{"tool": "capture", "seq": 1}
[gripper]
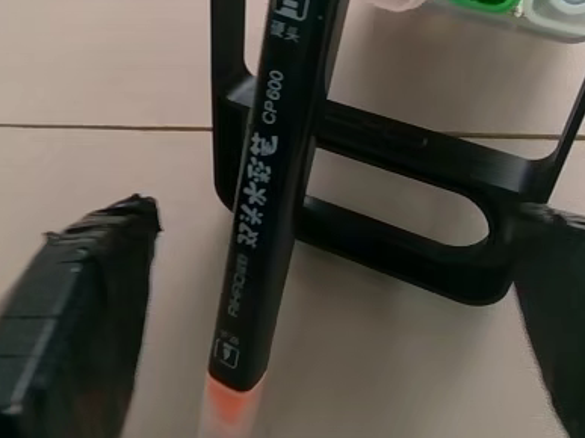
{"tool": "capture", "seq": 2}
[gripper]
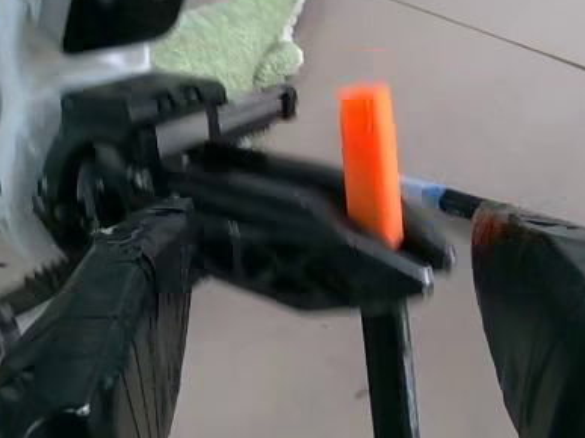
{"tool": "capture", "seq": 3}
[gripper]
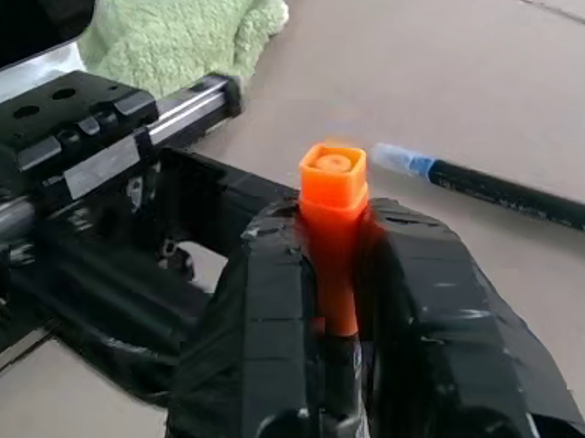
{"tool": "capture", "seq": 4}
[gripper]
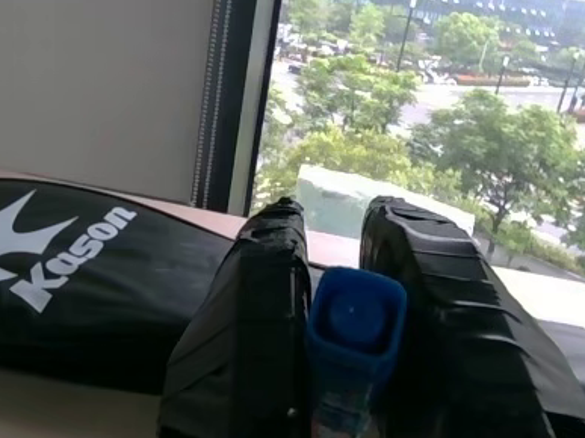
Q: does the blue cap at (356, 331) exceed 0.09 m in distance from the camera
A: no
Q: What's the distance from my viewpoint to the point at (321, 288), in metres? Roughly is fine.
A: 0.07 m
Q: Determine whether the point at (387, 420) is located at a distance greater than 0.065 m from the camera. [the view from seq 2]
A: yes
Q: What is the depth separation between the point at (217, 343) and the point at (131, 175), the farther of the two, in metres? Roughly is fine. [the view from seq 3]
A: 0.07 m
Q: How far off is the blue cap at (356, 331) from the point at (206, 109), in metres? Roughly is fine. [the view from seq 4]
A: 0.68 m
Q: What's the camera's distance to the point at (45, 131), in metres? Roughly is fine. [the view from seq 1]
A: 0.19 m
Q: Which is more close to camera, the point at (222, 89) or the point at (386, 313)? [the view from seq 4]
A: the point at (386, 313)
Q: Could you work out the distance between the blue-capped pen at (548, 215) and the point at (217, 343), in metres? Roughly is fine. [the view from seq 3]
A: 0.20 m
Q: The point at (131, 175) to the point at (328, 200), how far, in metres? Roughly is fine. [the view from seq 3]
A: 0.07 m
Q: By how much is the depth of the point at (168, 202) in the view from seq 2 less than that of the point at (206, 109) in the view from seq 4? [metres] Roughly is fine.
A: 0.62 m
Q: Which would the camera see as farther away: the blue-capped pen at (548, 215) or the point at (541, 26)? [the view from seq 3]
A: the point at (541, 26)
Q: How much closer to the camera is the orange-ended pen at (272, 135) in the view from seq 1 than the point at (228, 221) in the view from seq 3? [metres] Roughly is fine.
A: 0.05 m
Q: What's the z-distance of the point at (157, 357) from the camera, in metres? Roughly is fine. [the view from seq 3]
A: 0.10 m
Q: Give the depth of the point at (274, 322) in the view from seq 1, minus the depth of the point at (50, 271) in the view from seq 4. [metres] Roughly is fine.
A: -0.27 m
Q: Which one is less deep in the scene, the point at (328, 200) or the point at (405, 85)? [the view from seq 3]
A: the point at (328, 200)
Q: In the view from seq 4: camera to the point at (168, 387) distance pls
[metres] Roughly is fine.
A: 0.06 m
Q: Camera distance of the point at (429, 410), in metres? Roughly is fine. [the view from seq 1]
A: 0.14 m
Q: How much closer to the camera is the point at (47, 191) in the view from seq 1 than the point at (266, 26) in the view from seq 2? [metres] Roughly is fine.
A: 0.24 m
